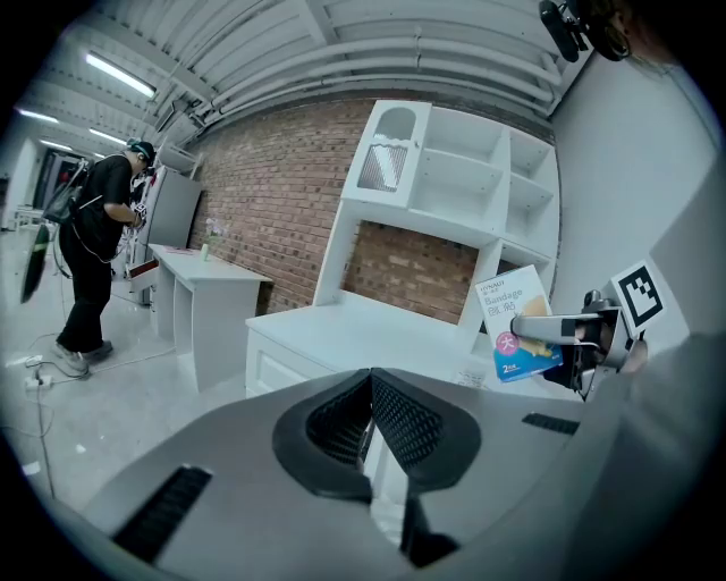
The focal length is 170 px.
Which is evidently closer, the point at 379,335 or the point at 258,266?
the point at 379,335

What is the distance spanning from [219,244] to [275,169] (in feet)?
2.88

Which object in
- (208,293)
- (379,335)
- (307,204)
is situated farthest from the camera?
(307,204)

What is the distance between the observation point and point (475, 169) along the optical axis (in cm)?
62.3

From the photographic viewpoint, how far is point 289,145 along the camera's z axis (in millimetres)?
1131

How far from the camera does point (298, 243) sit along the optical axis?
1.12 m

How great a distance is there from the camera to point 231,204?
128.9 centimetres

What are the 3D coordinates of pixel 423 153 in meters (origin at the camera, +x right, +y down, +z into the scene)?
(0.269, -0.624, 0.646)

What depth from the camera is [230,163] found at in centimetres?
131.1

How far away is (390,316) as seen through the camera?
90.2 centimetres

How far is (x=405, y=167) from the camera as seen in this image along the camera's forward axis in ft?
2.08

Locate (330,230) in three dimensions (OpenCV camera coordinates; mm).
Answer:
(-223, -379, 1066)

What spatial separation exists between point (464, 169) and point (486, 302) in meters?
0.82

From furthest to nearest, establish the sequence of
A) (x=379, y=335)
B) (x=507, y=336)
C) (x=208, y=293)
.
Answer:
1. (x=208, y=293)
2. (x=379, y=335)
3. (x=507, y=336)

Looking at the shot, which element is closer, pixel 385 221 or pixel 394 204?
pixel 394 204

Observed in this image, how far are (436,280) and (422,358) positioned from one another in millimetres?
534

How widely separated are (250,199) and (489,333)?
177.2 cm

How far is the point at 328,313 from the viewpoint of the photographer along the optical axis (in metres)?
0.71

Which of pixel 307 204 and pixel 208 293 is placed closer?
pixel 208 293

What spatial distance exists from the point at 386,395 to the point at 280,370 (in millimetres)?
431

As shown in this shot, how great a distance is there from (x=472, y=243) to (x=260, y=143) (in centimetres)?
201.1

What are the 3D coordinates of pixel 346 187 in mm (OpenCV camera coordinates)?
(-83, -454, 699)

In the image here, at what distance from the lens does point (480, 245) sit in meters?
0.75
